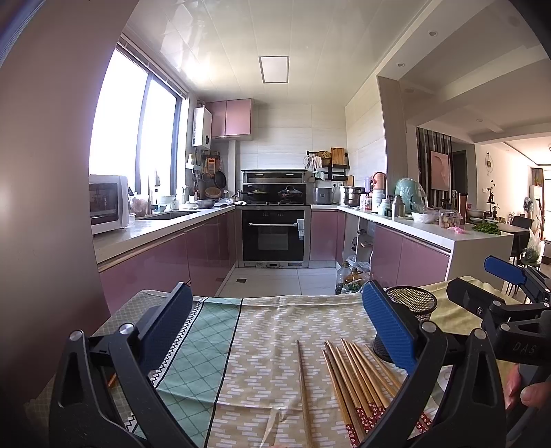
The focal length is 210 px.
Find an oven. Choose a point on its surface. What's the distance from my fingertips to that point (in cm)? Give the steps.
Where the fingertips would meet: at (276, 278), depth ≈ 13.1 cm
Oven: at (274, 235), depth ≈ 257.2 cm
Ahead = object depth - fingertip depth = 257.2 - 13.1 = 244.1 cm
Right of the fingertips ≈ -2.9 cm
Down from the fingertips ≈ 11.2 cm
Distance = sqrt(ahead^2 + right^2 + down^2) = sqrt(244.1^2 + (-2.9)^2 + 11.2^2) = 244.4 cm
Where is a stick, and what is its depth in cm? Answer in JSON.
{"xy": [301, 370], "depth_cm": 24.2}
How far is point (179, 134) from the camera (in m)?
2.197
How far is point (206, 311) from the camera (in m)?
0.393
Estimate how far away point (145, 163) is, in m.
1.683
